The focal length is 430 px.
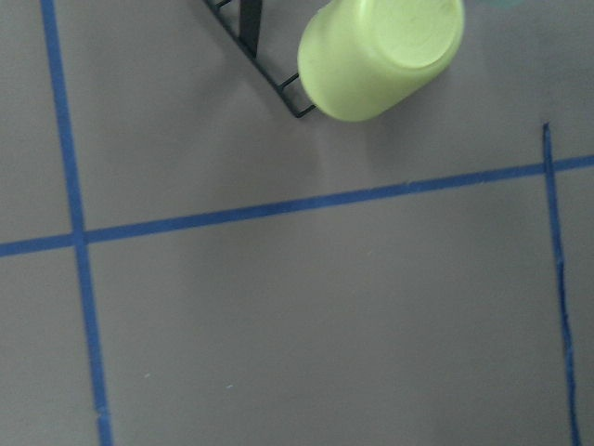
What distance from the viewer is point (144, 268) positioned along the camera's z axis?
13.49 inches

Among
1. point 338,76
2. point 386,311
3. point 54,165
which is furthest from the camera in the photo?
point 386,311

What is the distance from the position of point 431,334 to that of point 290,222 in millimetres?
158

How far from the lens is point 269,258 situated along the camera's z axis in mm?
357

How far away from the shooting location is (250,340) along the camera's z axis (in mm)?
355

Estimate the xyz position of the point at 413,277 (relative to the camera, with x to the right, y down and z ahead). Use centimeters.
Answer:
(10.1, 4.5, 37.4)

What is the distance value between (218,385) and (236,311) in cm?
6.1

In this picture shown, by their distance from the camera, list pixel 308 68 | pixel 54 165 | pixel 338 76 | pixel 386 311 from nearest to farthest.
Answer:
1. pixel 338 76
2. pixel 308 68
3. pixel 54 165
4. pixel 386 311

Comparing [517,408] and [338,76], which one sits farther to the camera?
[517,408]

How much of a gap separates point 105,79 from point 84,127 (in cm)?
4.1

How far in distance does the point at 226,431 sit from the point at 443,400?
0.617ft

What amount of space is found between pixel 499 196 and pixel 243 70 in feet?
0.814

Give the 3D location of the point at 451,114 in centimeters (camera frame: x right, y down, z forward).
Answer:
(13.5, -9.7, 37.8)

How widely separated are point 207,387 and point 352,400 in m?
0.122

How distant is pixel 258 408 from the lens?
0.356 metres

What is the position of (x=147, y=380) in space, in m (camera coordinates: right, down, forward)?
(-0.120, 0.123, 0.343)

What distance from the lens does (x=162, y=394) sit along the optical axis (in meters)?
0.345

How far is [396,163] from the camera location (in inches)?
14.63

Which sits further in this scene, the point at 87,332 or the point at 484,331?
the point at 484,331

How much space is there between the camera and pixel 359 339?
36.8 cm

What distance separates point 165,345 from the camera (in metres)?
0.345

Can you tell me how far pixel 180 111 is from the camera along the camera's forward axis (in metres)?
0.345

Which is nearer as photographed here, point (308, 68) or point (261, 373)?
point (308, 68)
